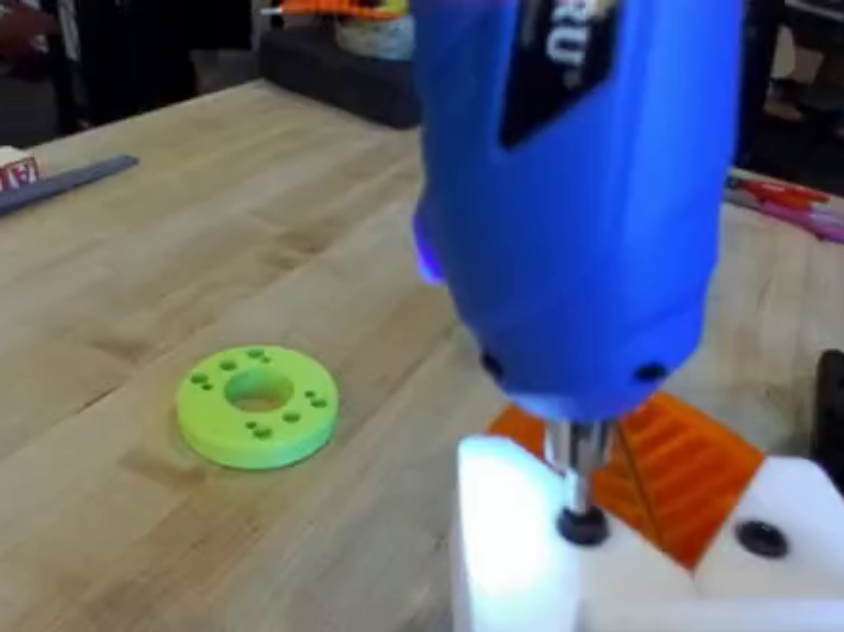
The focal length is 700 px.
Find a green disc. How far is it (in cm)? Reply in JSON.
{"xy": [255, 393], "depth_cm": 40.8}
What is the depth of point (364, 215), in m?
0.62
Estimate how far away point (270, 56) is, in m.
0.86
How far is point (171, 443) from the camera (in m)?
0.38
